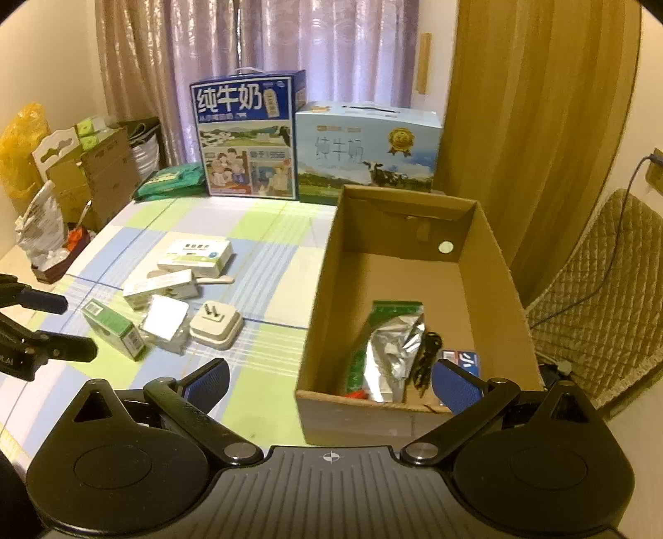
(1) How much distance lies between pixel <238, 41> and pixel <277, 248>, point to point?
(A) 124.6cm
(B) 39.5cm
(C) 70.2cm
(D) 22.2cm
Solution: (A) 124.6cm
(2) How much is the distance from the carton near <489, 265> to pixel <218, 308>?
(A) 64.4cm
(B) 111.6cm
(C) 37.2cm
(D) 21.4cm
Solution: (C) 37.2cm
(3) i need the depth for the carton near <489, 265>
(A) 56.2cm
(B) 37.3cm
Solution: (B) 37.3cm
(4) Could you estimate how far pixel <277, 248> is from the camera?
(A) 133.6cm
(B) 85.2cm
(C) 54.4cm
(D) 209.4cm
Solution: (C) 54.4cm
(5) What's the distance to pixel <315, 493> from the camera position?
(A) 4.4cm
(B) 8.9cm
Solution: (A) 4.4cm
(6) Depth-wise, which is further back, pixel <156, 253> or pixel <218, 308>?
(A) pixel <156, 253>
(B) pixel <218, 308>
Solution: (A) pixel <156, 253>
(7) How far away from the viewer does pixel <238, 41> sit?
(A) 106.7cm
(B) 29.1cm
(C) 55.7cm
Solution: (A) 106.7cm
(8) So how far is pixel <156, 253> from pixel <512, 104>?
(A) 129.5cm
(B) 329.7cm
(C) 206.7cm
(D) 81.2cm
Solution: (D) 81.2cm
